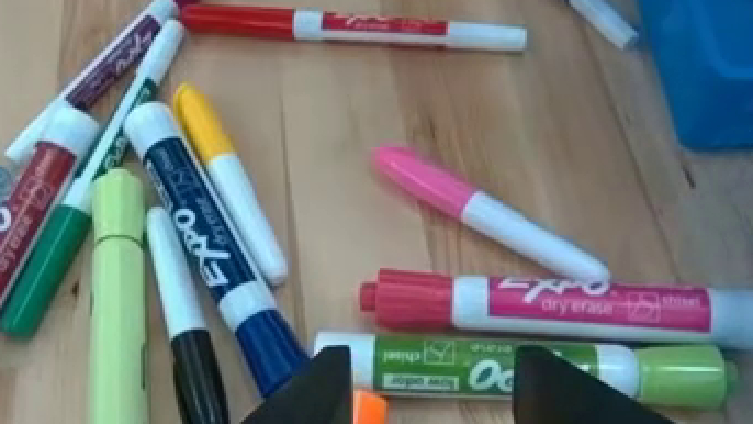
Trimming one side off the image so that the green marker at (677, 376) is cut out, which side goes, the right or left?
right
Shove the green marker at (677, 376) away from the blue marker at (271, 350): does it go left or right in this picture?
right
